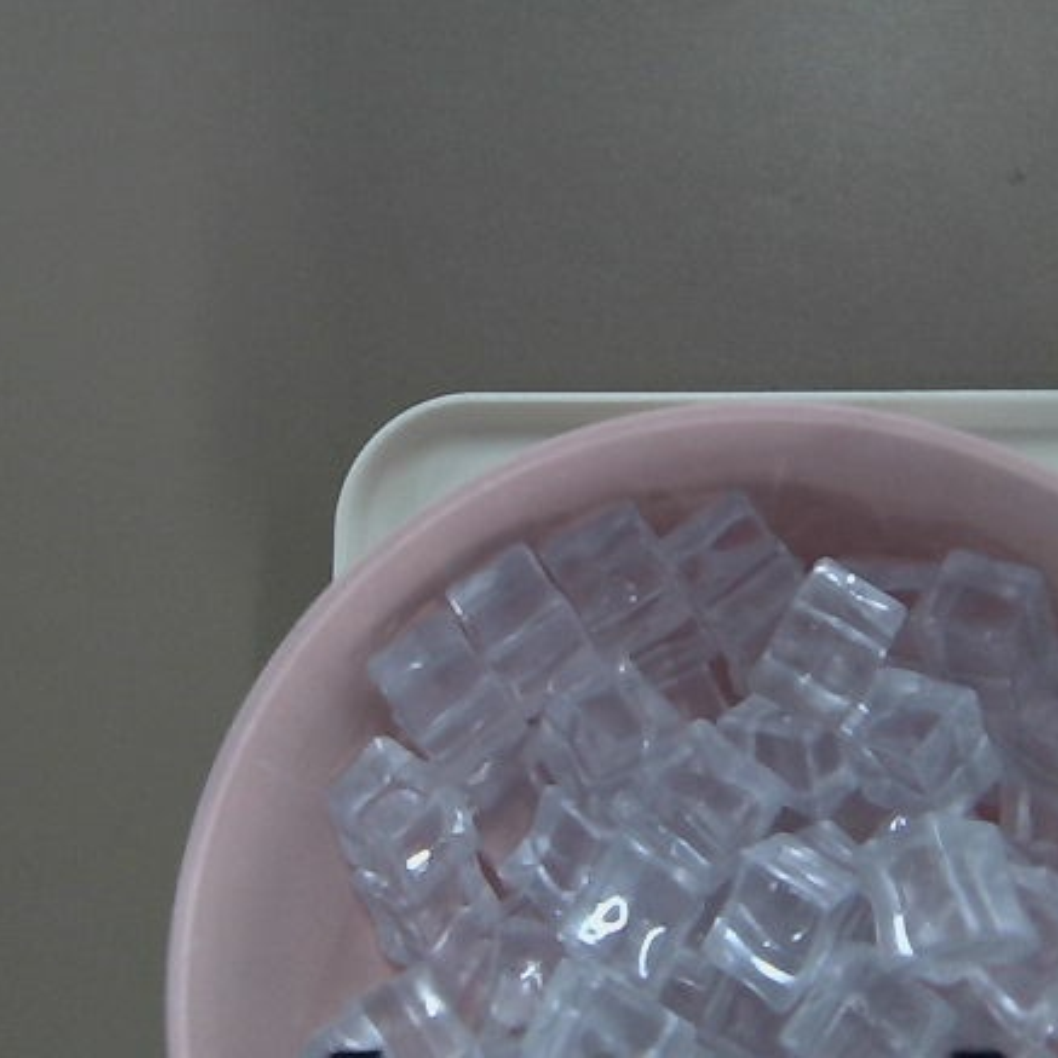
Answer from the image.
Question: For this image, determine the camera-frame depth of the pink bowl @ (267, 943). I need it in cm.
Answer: 21.2cm.

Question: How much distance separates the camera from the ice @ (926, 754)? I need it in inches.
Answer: 8.5in.

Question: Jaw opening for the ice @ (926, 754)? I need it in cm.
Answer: 2.5cm.

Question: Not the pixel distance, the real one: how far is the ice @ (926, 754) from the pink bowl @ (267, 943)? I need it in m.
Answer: 0.131m.

